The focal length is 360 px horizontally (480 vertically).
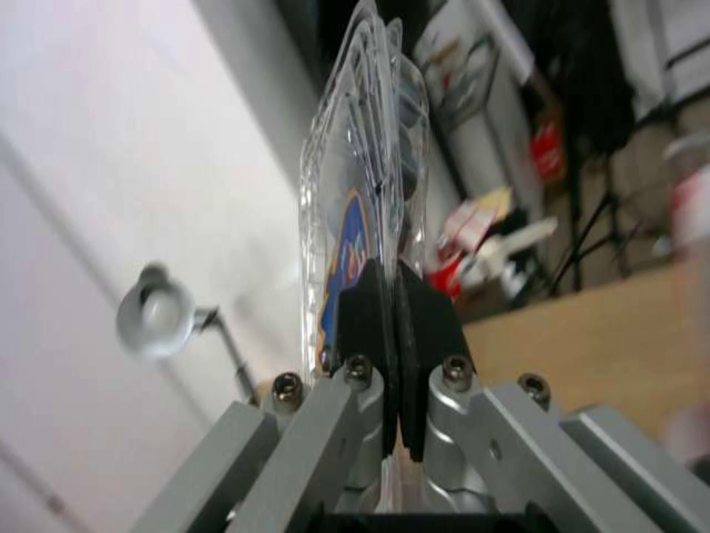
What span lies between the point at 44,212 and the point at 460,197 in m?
1.358

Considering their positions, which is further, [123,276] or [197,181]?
[123,276]

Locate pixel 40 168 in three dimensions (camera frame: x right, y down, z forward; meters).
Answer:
(-0.911, -0.216, 1.028)

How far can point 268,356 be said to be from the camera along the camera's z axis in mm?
1043

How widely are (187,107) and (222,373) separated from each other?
26.26 inches

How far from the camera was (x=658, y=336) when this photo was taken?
479 mm

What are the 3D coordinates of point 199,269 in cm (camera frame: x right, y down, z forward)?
(-42.5, 0.3, 97.6)

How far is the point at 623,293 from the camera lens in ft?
1.829

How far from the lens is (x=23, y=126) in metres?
0.970

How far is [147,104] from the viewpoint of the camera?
0.792 meters

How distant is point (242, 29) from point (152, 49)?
0.186m

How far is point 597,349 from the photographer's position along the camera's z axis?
0.520 m

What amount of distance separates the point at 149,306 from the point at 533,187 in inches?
78.03

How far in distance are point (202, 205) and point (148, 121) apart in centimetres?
18.0

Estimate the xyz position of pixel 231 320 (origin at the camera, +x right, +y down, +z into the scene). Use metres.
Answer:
(-0.354, 0.115, 1.027)

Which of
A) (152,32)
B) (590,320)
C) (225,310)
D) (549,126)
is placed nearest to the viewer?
(590,320)

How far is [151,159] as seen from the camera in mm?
861

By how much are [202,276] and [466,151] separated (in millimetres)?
1143

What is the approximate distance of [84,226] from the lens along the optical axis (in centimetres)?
108.1

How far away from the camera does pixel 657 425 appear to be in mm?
412

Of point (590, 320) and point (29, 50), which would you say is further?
point (29, 50)

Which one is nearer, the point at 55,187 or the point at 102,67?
the point at 102,67

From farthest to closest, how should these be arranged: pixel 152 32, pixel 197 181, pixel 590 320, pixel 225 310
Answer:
pixel 225 310, pixel 197 181, pixel 152 32, pixel 590 320
